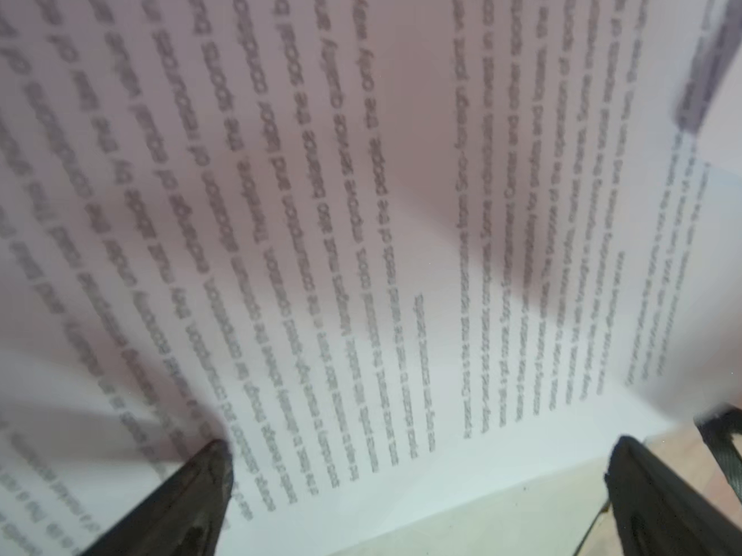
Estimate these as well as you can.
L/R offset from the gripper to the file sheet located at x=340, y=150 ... 0.014 m to the left
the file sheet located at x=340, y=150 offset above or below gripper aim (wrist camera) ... 0.070 m up
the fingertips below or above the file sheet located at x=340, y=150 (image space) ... below
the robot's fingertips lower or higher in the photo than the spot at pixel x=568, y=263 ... lower
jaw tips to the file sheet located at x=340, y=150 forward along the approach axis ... 0.016 m
